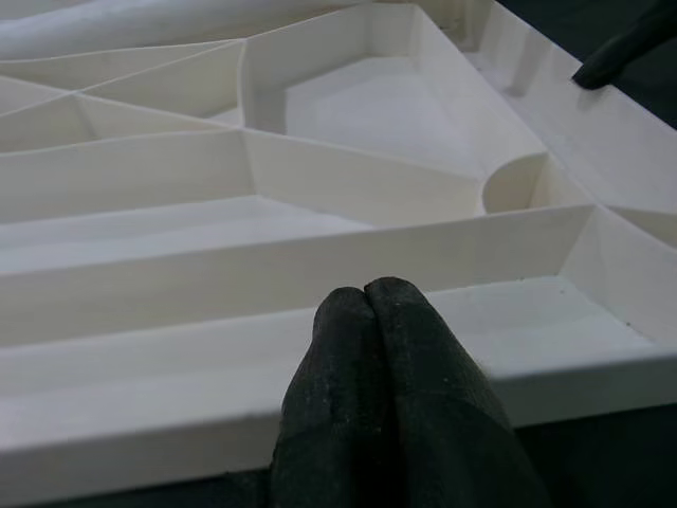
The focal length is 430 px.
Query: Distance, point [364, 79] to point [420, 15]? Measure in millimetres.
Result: roughly 57 mm
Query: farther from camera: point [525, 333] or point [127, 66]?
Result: point [127, 66]
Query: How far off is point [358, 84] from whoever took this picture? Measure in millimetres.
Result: roughly 282 mm
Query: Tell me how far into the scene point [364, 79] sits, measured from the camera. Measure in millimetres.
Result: roughly 286 mm
